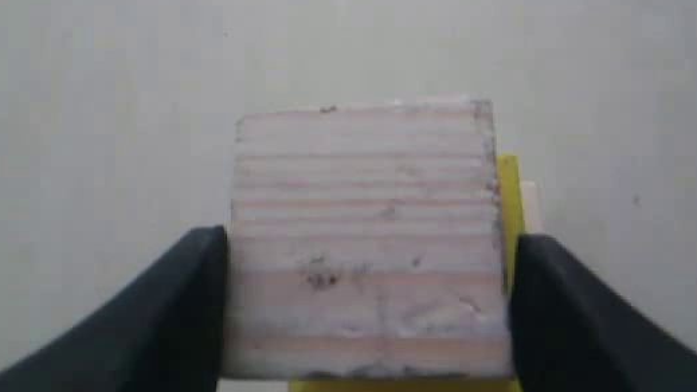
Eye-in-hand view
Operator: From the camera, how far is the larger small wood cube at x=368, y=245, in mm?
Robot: 114 mm.
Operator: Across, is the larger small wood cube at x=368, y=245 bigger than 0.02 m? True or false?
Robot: True.
